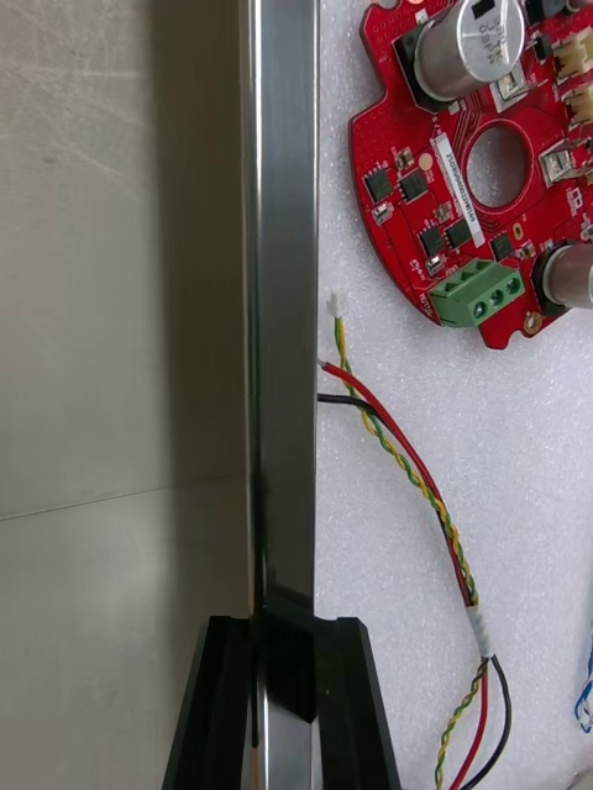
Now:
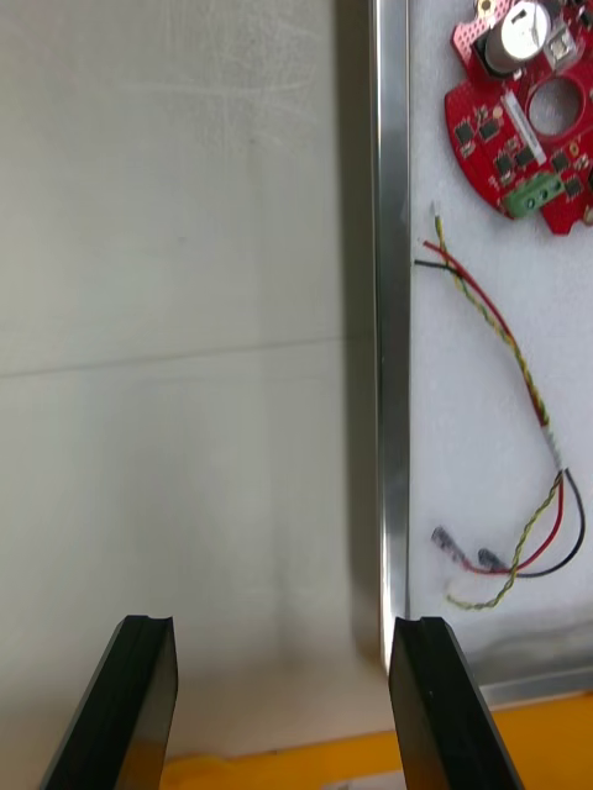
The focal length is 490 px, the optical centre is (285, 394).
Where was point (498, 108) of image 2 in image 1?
[427, 155]
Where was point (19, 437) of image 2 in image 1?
out of view
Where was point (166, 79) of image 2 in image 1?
out of view
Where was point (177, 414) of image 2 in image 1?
out of view
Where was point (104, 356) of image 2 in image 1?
out of view
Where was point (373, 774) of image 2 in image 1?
out of view
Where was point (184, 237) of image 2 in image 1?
out of view
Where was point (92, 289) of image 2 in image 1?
out of view
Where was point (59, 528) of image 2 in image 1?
out of view
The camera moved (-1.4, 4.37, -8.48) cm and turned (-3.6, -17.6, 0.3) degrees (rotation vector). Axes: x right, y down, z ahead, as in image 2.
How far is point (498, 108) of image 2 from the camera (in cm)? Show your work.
In image 1: (427, 155)
Lens distortion: small
Corrected for the turn = (427, 155) rotated by (3.6, 17.6, -0.3) degrees = (621, 72)
Parallax in x = 621 - 498 = 123 px
Pixels from centre = 621 - 285 = 336 px
Depth = (focal length * move right - pixels from centre * move ahead) / parallax = (490 * (-1.4) - 336 * (-8.48)) / 123 = (-686 - (-2849.28)) / 123 = 2163.28 / 123 = 17.6 cm
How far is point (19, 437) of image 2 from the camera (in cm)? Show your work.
In image 1: out of view, so can't triangulate
Depth by eye ≈ 18.9 cm
